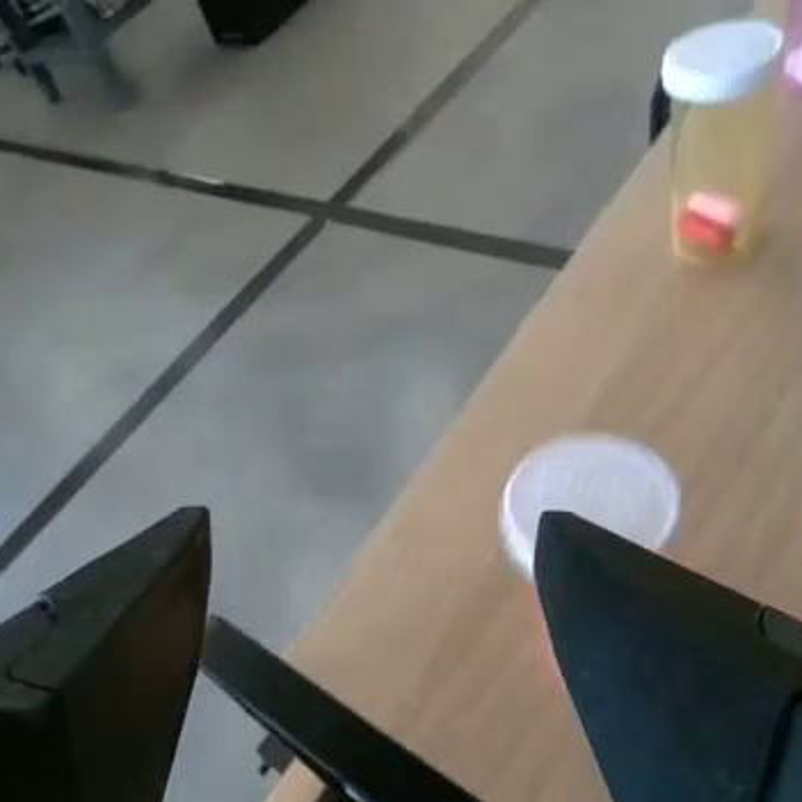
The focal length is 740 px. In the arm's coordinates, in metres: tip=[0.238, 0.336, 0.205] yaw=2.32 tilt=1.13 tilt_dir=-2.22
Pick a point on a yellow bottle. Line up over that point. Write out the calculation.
Yellow bottle: at (718, 67)
Spot straight below the gripper: (483, 723)
Gap right in the picture ≈ 0.088 m
Gap up in the picture ≈ 0.126 m
Picture right, in the arm's axes = (cos(yaw), sin(yaw)) = (cos(2.32), sin(2.32)) = (-0.681, 0.732)
Picture up, in the arm's axes = (-sin(yaw), cos(yaw)) = (-0.732, -0.681)
Move = gap right · picture right + gap up · picture up = 0.088 · (-0.681, 0.732) + 0.126 · (-0.732, -0.681) = (-0.152, -0.021) m
New position = tip + move = (0.238, 0.336) + (-0.152, -0.021) = (0.086, 0.315) m
Distance to move = √((-0.152)² + (-0.021)²) = 0.153 m
Lined up before the move (within 0.02 m)? 0.153 ≥ 0.02, so no
